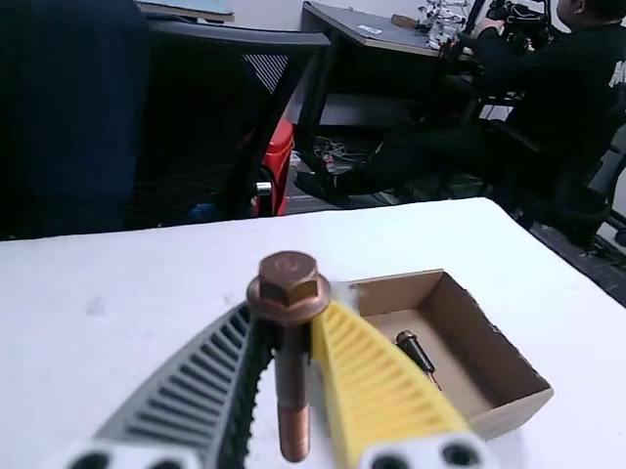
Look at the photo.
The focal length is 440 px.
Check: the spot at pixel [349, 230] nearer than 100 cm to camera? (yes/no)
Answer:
yes
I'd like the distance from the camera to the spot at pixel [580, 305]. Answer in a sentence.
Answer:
The spot at pixel [580, 305] sits about 52.9 cm away.
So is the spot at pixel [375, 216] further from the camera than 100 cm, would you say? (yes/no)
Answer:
no
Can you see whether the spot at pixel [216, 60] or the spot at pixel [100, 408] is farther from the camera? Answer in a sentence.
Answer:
I think the spot at pixel [216, 60].
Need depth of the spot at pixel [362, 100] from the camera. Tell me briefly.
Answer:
206.6 cm, roughly.
